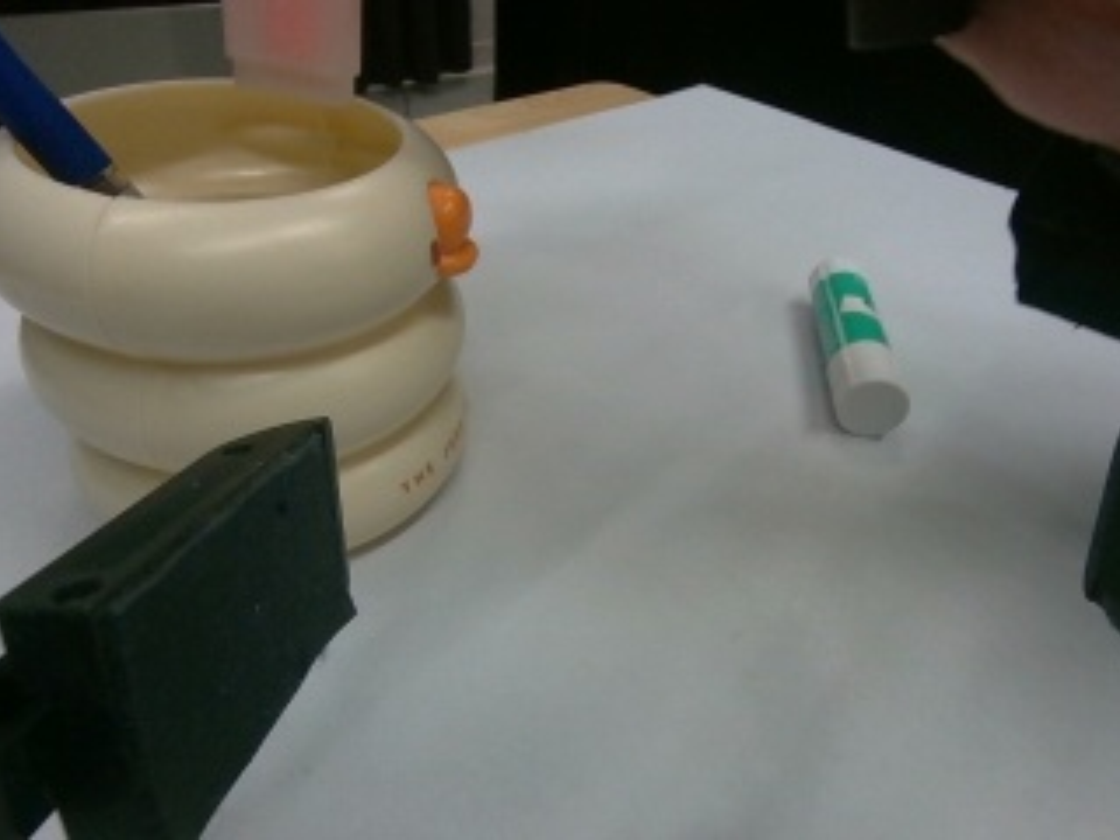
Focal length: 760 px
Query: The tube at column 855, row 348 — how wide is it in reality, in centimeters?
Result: ~2.4 cm.
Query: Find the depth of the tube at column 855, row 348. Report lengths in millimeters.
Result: ~280 mm.
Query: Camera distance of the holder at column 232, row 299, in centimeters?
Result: ~14.5 cm.
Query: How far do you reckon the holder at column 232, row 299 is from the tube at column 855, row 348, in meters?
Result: ~0.207 m.
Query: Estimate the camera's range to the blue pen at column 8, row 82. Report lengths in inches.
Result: ~5.8 in.
